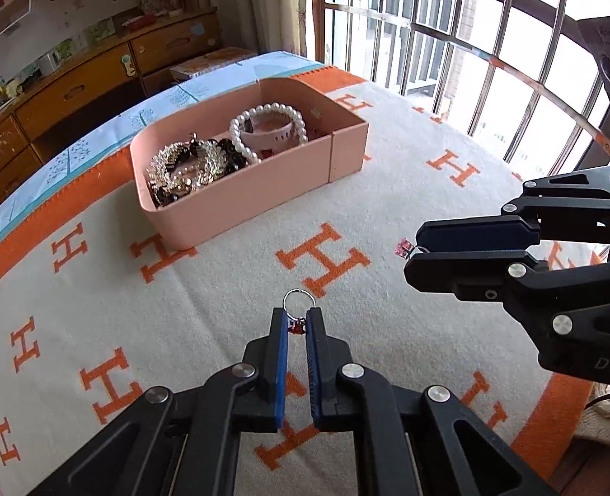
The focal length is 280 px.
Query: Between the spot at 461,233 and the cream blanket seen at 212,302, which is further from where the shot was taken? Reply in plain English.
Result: the cream blanket seen at 212,302
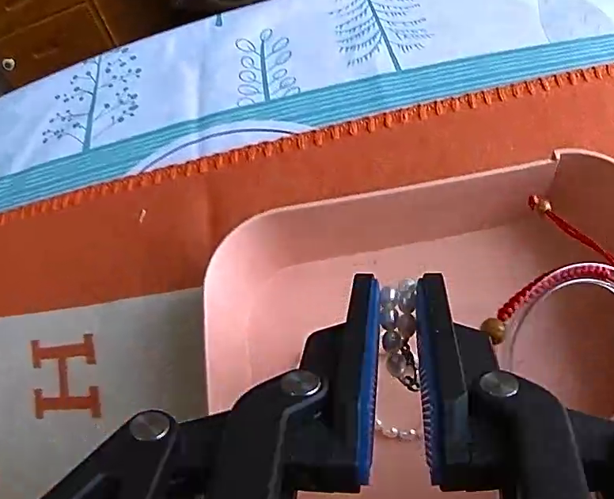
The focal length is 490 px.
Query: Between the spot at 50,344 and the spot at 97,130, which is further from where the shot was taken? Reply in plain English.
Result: the spot at 97,130
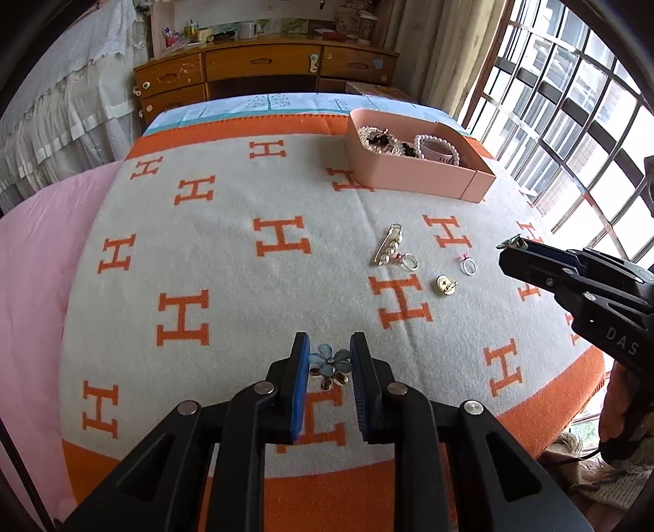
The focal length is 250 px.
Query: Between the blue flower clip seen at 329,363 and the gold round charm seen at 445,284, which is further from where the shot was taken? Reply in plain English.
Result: the gold round charm
